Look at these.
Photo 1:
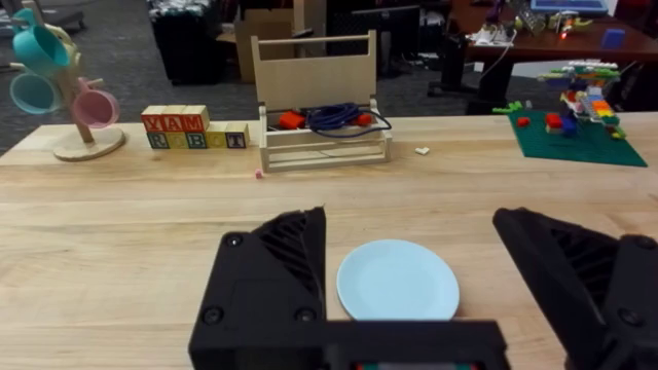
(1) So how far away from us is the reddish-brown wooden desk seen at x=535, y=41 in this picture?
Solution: Maybe 1.36 meters.
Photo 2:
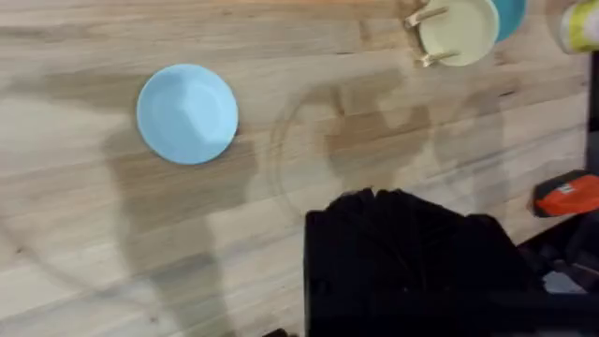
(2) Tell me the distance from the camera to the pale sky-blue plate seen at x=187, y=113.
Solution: I'd say 0.40 meters.
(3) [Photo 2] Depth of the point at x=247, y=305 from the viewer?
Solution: 0.47 meters.
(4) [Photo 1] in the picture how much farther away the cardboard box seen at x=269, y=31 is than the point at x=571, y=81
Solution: 2.30 meters.
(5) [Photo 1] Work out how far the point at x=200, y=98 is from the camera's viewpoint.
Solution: Looks like 2.95 meters.
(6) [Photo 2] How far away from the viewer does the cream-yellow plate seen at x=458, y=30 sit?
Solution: 0.50 meters from the camera.
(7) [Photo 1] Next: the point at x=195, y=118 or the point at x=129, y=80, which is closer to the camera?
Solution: The point at x=195, y=118, I think.
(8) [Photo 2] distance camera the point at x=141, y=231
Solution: The point at x=141, y=231 sits about 0.40 meters away.
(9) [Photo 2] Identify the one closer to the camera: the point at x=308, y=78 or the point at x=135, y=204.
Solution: That would be the point at x=135, y=204.
